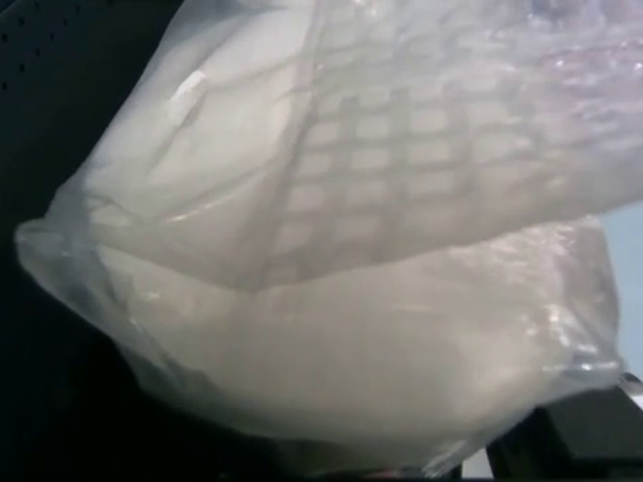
Q1. Which is the more distant of pixel (20, 148) and pixel (111, 27)? Answer in a sentence.
A1. Of pixel (20, 148) and pixel (111, 27), the one with the larger depth is pixel (111, 27).

Q2. For this image, determine the depth of pixel (43, 77). I need it in cm. Answer in a sentence.
A2. Pixel (43, 77) lies at roughly 35 cm from the camera.

Q3. Pixel (19, 77) — depth, in cm? Answer in a sentence.
A3. The distance from the camera to pixel (19, 77) is 33 cm.

Q4. Judging from the image, how far is pixel (0, 103) from pixel (20, 148), in cm? Answer in a sentence.
A4. The Euclidean distance from pixel (0, 103) to pixel (20, 148) measures 5 cm.

